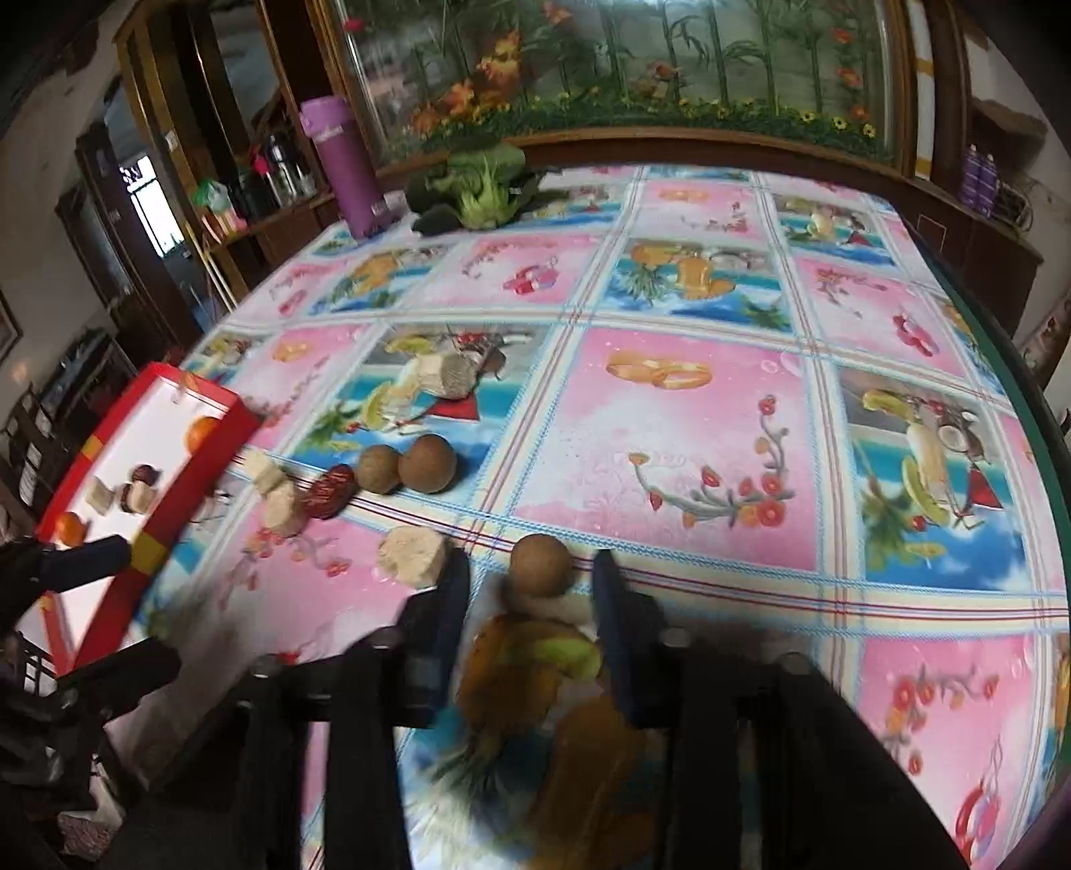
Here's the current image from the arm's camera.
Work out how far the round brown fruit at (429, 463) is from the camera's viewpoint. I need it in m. Approx. 0.159 m
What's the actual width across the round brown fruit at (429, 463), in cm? Approx. 2.2 cm
